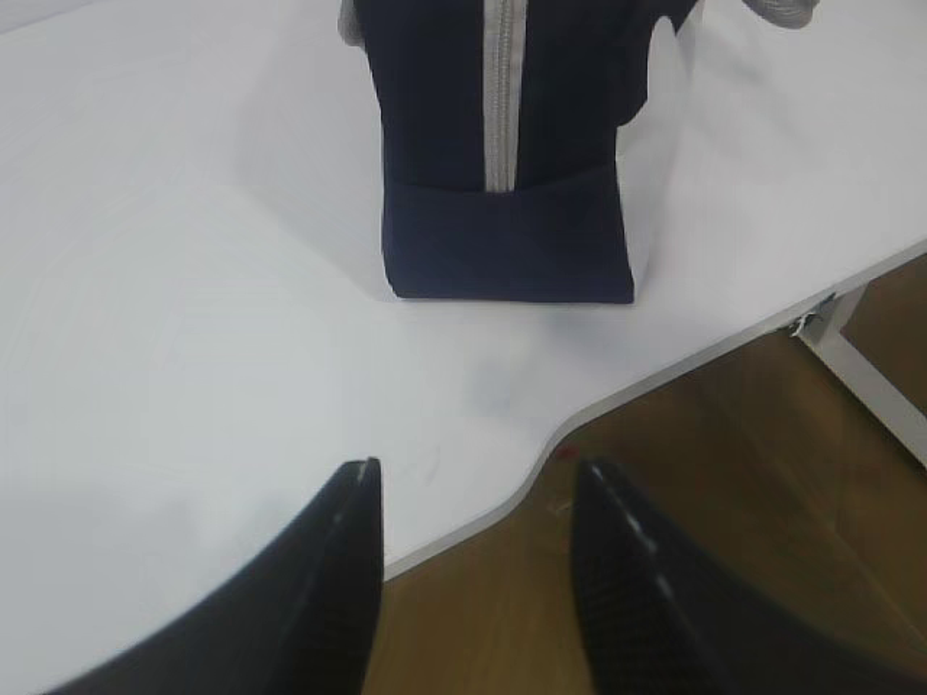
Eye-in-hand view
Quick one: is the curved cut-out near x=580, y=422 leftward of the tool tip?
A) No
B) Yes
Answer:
A
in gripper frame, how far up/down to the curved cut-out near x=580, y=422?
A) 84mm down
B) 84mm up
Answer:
A
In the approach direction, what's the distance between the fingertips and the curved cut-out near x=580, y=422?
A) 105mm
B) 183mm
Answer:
B
